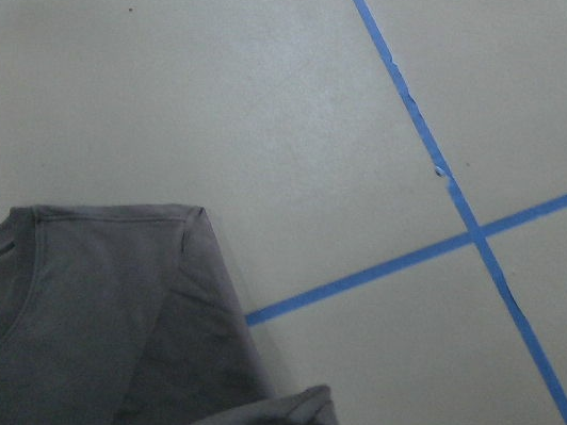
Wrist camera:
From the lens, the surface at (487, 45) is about 44.0 cm away.
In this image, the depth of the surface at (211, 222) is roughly 39.9 cm.
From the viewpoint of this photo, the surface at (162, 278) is 38.4 cm away.
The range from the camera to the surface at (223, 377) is 35.5 cm.
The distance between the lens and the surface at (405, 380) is 35.1 cm.
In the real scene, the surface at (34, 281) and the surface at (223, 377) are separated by 16.5 cm, point to point.
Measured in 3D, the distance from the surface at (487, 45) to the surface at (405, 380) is 30.2 cm.
